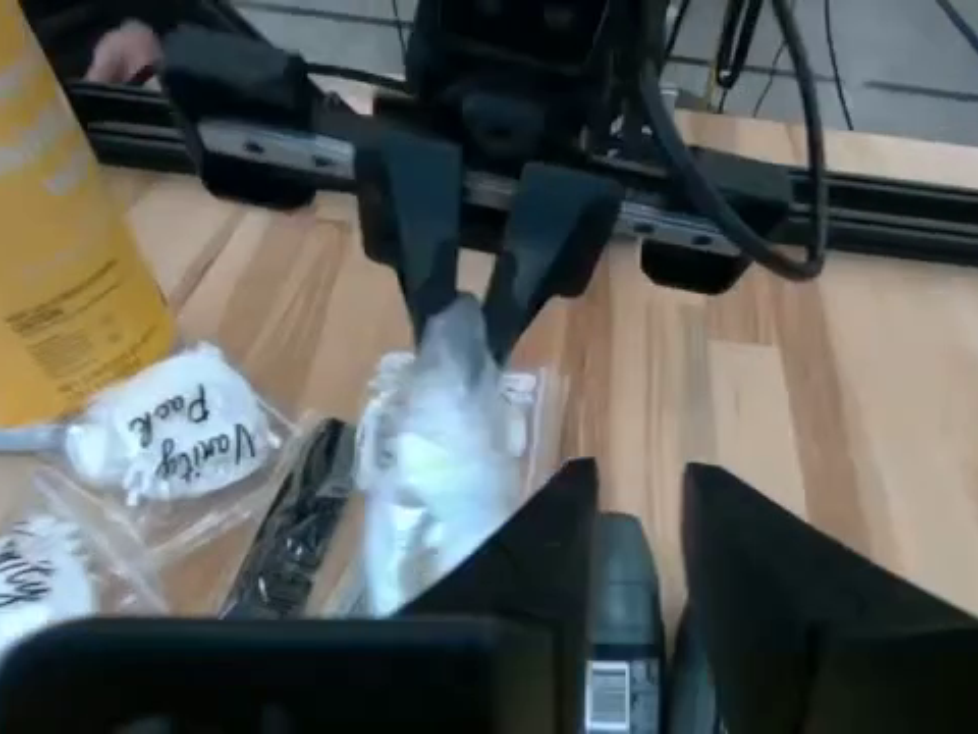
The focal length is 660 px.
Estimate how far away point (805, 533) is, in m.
0.078
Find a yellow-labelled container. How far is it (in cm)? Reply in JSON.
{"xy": [49, 323], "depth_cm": 27.3}
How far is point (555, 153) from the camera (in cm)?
20.1
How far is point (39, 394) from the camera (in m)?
0.288
